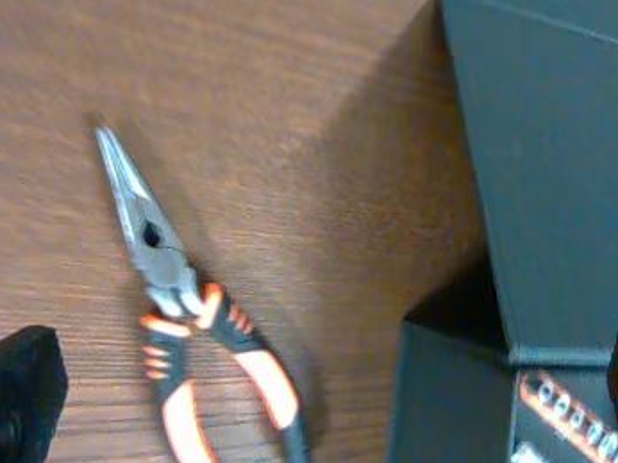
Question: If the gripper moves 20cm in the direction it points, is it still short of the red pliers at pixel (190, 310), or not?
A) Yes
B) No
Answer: B

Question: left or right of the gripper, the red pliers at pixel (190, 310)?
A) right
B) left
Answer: B

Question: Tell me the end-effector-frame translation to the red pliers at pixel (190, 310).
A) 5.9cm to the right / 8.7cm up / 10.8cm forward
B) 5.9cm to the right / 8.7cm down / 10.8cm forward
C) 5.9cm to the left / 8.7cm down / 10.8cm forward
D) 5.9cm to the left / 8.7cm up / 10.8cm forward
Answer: C

